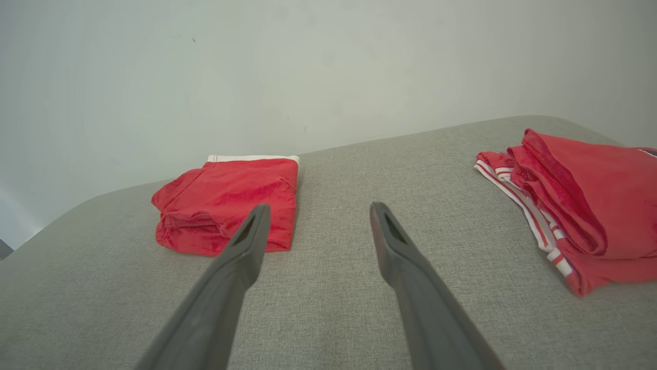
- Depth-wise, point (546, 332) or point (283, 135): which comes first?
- Point (546, 332).
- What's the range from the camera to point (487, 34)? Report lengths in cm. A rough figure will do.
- ~50 centimetres.
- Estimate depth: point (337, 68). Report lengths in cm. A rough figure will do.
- ~55 centimetres.
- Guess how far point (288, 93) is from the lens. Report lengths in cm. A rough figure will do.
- ~59 centimetres.
